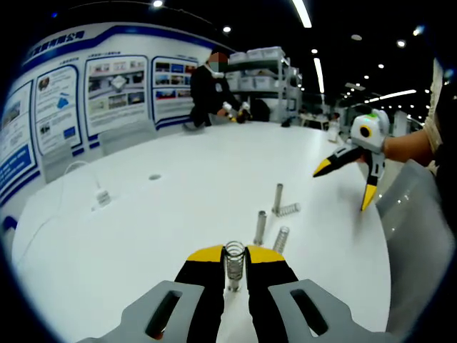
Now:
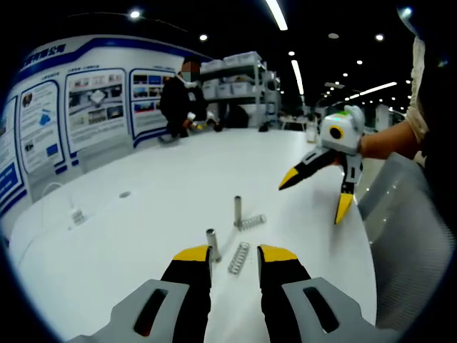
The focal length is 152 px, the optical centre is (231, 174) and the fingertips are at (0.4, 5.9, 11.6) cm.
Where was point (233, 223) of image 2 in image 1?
[271, 209]
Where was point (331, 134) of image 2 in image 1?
[361, 133]
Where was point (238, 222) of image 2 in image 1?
[277, 208]
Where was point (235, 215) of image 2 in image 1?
[275, 201]
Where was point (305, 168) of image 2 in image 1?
[336, 161]
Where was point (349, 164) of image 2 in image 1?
[374, 161]
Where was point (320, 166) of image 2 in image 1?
[349, 163]
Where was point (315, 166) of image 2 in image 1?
[344, 160]
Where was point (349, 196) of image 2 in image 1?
[373, 187]
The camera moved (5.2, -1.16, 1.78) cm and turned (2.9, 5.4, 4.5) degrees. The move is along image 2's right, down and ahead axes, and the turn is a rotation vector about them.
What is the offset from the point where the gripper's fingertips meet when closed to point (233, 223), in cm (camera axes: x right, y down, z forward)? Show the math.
In image 1: (271, 209)
Lens distortion: too large to triangulate
Estimated depth ≈ 26.3 cm
Right of the camera ≈ 0.5 cm
Down from the camera ≈ 8.7 cm
Offset = (right, down, depth) - fingertips = (0.5, 8.7, 26.3) - (0.4, 5.9, 11.6) = (0.1, 2.8, 14.7) cm
Would closing now pinch that exact spot? no
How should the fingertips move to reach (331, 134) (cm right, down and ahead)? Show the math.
In image 1: (361, 133)
Lens distortion: too large to triangulate
Estimated depth ≈ 21.4 cm
Right of the camera ≈ 17.4 cm
Down from the camera ≈ -7.0 cm
Offset = (right, down, depth) - fingertips = (17.4, -7.0, 21.4) - (0.4, 5.9, 11.6) = (17.0, -12.9, 9.8) cm
Would closing now pinch that exact spot? no
